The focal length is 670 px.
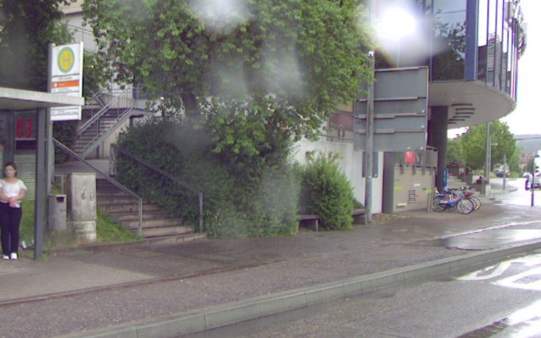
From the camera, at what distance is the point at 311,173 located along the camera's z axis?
20.7m

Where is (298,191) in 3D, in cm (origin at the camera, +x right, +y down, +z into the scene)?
(66, 55, 1781)

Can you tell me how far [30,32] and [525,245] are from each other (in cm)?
1413

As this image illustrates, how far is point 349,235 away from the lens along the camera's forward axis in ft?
58.8

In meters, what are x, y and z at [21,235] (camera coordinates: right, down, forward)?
(-4.47, 1.16, 11.58)

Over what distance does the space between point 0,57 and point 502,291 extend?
1524 centimetres

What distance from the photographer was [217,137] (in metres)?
16.7

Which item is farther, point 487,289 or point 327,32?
point 327,32

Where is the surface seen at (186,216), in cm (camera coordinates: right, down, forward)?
(-194, 105, 1548)

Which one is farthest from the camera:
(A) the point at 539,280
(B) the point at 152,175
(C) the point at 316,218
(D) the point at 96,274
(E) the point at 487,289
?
(C) the point at 316,218

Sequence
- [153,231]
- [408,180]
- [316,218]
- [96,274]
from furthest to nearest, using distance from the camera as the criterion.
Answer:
[408,180]
[316,218]
[153,231]
[96,274]

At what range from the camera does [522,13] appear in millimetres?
31039

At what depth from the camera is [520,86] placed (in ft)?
110

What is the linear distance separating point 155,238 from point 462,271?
5620 millimetres

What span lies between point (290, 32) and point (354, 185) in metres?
8.64

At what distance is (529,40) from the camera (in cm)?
3581

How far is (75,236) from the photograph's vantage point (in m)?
11.6

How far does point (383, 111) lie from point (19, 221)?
1583 cm

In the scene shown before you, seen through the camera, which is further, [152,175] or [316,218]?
[316,218]

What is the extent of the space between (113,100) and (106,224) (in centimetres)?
1410

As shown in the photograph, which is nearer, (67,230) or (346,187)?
(67,230)

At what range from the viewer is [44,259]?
399 inches

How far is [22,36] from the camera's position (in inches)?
748
